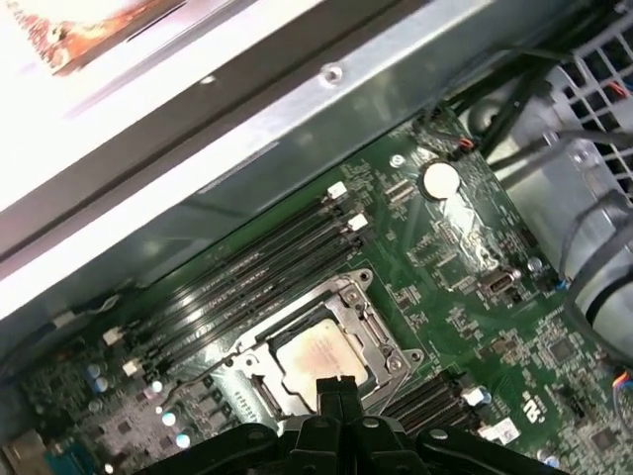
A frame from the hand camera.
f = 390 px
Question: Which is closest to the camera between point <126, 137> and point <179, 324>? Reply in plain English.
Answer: I'd say point <126, 137>.

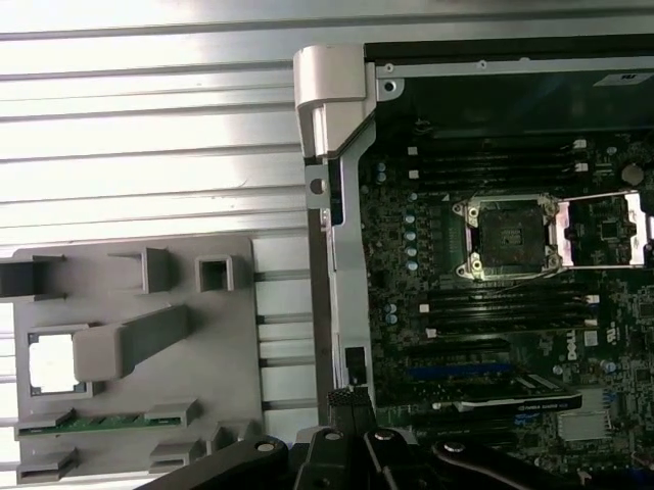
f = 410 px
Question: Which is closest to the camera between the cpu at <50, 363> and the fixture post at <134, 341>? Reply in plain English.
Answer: I'd say the fixture post.

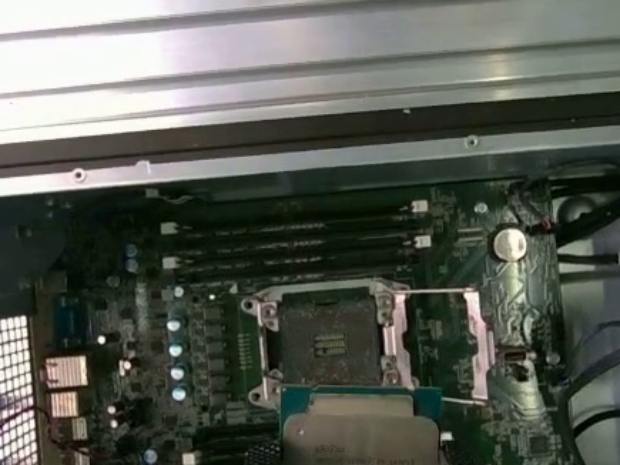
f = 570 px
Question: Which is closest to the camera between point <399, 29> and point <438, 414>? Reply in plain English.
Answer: I'd say point <438, 414>.

